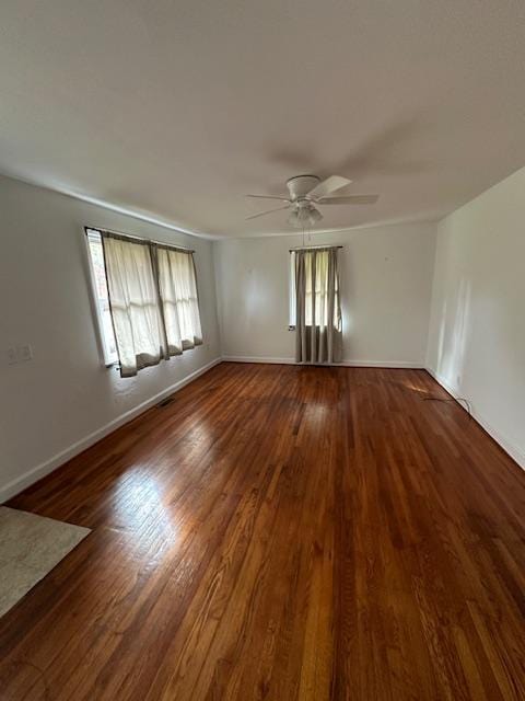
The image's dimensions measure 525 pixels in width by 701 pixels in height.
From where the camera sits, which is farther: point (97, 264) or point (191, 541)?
point (97, 264)

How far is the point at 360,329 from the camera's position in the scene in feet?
16.1

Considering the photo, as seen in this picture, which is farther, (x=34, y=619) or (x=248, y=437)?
(x=248, y=437)

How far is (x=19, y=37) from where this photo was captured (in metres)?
0.95

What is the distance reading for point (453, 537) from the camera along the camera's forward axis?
1658 millimetres

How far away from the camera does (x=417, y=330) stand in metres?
4.68

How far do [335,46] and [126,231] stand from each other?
2832mm

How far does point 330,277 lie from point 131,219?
3041mm

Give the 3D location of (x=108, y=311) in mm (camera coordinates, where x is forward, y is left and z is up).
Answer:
(2953, 1615, 408)

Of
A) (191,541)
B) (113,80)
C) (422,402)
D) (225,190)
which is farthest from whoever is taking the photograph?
(422,402)

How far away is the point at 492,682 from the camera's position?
3.44 ft

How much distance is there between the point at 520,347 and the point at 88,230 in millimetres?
3955

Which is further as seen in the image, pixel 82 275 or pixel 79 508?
pixel 82 275

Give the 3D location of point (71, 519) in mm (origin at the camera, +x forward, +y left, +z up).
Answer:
(1894, 1286, -1139)

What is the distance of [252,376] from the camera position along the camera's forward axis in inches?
188

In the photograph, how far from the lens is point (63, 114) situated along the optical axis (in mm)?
1361

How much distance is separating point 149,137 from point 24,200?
135 centimetres

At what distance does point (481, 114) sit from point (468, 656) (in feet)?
8.22

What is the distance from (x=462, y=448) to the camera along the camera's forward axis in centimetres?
253

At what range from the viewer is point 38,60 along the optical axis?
1.05 meters

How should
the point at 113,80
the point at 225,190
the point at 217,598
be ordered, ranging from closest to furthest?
the point at 113,80 < the point at 217,598 < the point at 225,190

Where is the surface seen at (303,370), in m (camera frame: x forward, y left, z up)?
(4.95, -0.72, -0.36)

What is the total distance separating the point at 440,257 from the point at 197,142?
3965 millimetres
